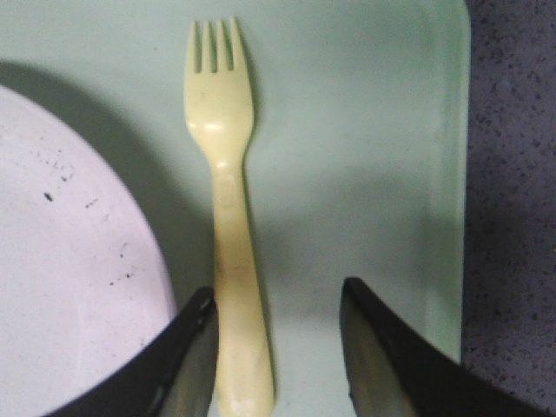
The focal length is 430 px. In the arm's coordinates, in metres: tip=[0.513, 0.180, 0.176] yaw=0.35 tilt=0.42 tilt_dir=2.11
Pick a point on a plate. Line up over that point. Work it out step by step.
Plate: pixel (85, 297)
Spot straight below the gripper: (295, 287)
Error right in the image ≈ -0.078 m
Error up in the image ≈ -0.001 m
Image right, in the arm's axes = (cos(yaw), sin(yaw)) = (cos(0.35), sin(0.35)) = (0.939, 0.343)
Image up, in the arm's axes = (-sin(yaw), cos(yaw)) = (-0.343, 0.939)
Move = error right * image right + error up * image up = -0.078 * (0.939, 0.343) + (-0.001) * (-0.343, 0.939) = (-0.073, -0.028) m
Goal = tip + move = (0.513, 0.180) + (-0.073, -0.028) = (0.440, 0.152) m
Length of the move = sqrt((-0.073)^2 + (-0.028)^2) = 0.078 m
Already lined up (within 0.02 m)? 0.078 >= 0.02, so no
